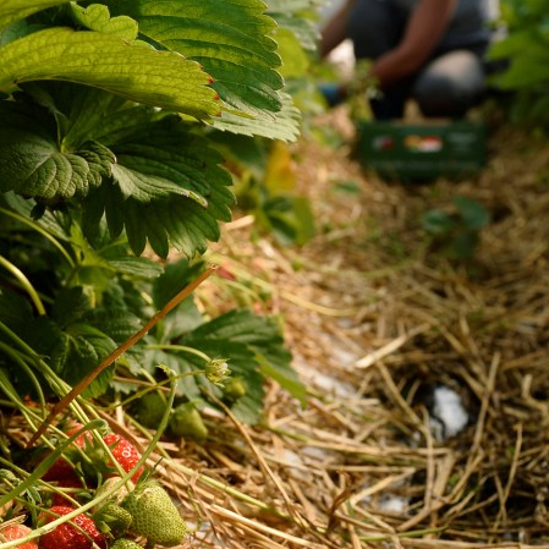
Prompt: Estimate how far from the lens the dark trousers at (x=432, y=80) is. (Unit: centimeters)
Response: 369.6 cm

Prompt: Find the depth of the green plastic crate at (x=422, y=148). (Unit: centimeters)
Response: 315.2 cm

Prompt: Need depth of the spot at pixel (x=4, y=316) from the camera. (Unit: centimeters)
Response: 115.4 cm

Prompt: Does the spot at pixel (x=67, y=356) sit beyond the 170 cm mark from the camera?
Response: no

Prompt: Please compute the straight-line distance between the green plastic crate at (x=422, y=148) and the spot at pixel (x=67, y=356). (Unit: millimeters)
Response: 2096 mm

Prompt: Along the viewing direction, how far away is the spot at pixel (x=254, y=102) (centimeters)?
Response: 106.7 cm

